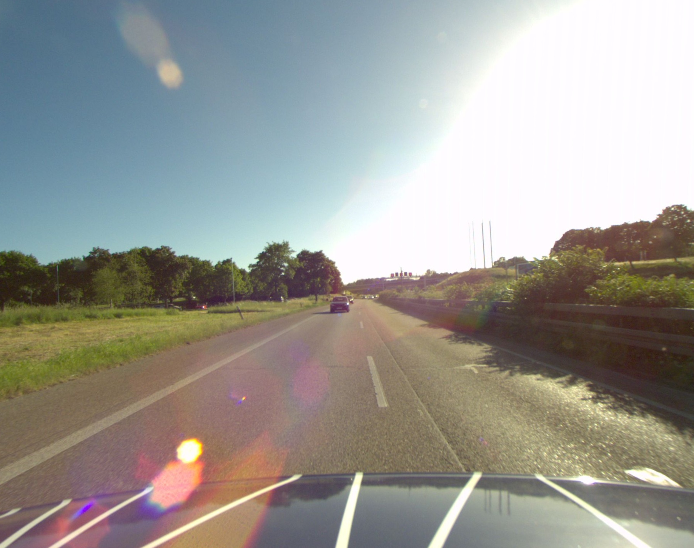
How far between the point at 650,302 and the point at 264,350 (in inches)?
384

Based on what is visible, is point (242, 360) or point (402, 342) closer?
point (242, 360)

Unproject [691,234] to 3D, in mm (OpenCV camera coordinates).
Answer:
(76544, -8633, 75330)

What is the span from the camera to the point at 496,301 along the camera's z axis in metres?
14.5

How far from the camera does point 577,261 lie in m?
11.1

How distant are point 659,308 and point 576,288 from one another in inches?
151

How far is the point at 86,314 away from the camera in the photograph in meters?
31.6

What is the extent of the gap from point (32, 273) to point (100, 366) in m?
80.8

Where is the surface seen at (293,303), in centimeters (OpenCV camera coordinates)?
(-787, 457, 5303)

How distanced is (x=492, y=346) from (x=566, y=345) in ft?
8.26

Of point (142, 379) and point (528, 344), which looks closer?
point (142, 379)

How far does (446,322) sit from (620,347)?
39.3 ft

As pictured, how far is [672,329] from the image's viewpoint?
6.08 meters

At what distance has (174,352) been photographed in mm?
11282

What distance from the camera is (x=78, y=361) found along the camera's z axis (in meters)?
8.85

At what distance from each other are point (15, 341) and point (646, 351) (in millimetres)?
20869

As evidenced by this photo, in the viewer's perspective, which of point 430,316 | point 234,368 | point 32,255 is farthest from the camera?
point 32,255

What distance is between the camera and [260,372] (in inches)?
309

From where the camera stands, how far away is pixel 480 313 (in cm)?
1493

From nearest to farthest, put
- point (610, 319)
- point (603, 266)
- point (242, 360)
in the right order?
point (610, 319) < point (242, 360) < point (603, 266)

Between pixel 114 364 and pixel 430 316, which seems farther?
pixel 430 316

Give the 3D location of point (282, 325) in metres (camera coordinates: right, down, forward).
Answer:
(-3.67, 3.02, 20.25)

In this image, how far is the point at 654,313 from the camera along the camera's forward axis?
6.10m
